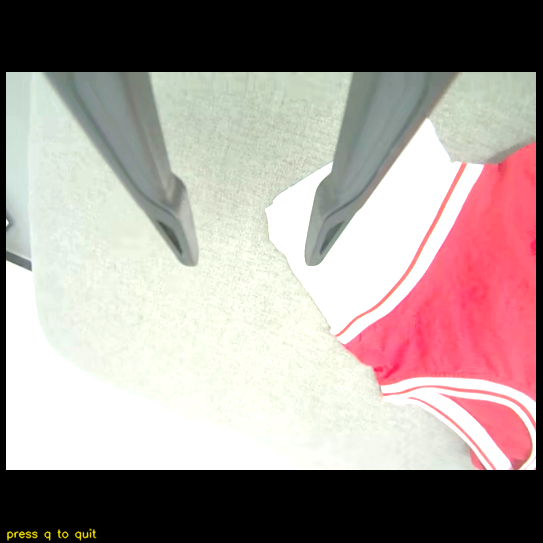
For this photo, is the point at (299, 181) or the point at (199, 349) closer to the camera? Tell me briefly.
Looks like the point at (299, 181).

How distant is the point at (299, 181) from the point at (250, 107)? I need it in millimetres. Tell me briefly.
Approximately 68 millimeters.

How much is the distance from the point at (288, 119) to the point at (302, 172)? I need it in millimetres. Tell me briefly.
~41 millimeters

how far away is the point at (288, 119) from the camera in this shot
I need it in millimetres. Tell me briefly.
Estimated at 207 millimeters.

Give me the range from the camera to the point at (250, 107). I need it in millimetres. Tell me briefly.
Approximately 208 millimeters.

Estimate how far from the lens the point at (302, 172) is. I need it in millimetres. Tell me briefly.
Close to 216 millimeters.

